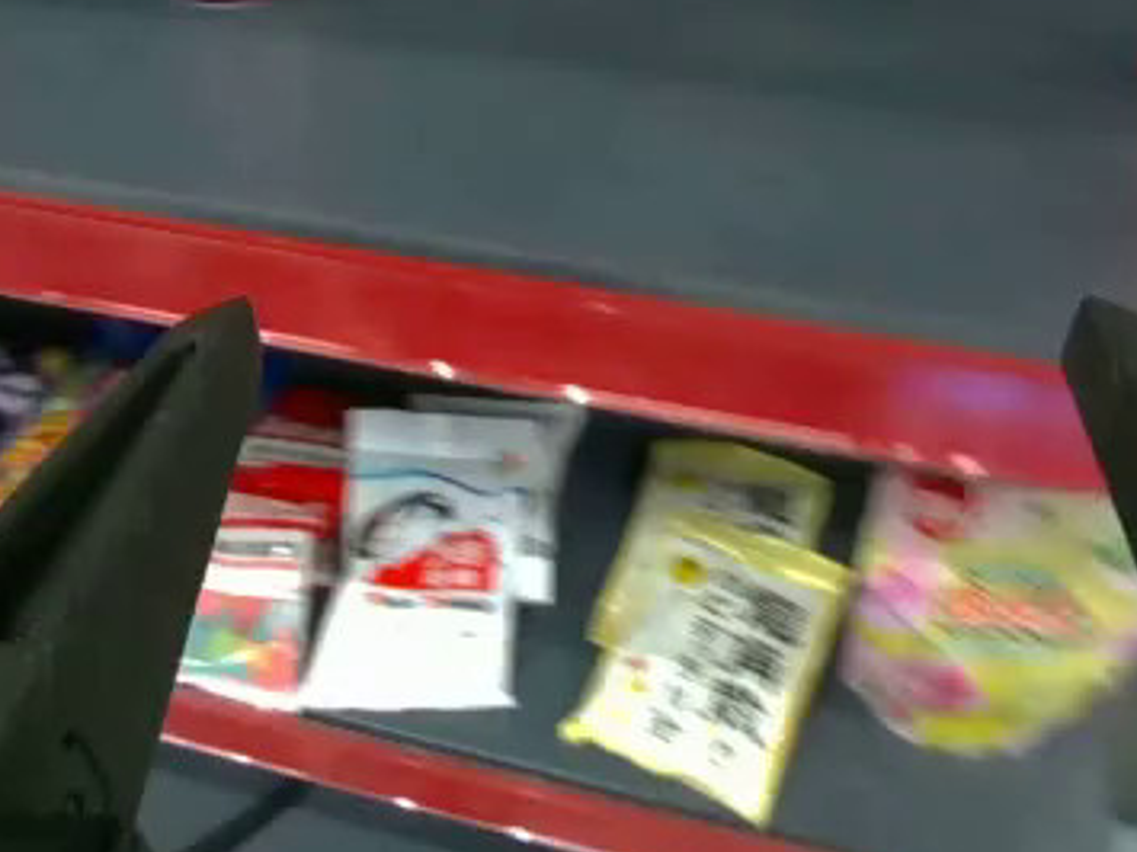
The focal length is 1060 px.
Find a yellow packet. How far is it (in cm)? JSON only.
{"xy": [696, 693], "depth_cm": 68.1}
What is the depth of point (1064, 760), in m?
0.666
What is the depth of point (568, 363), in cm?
35.8
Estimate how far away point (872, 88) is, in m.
0.449
